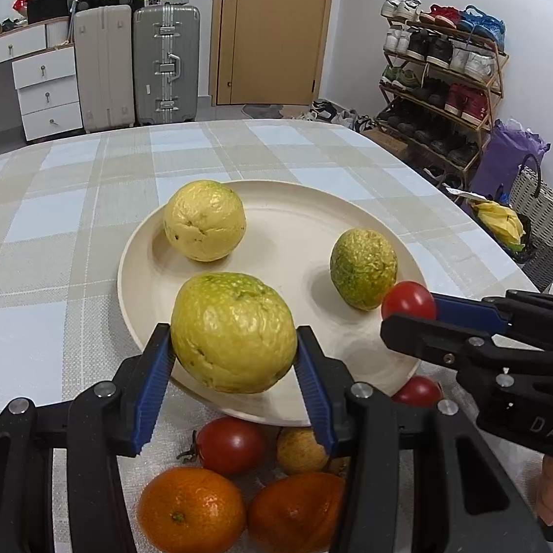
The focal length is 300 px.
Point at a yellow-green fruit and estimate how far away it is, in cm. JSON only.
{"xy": [231, 327], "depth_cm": 9.7}
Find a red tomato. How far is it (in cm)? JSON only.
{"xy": [411, 298], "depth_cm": 12.6}
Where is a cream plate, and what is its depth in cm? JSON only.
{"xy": [294, 223], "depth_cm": 24.2}
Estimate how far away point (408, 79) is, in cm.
121.0
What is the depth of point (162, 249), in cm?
20.4
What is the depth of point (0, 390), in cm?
12.1
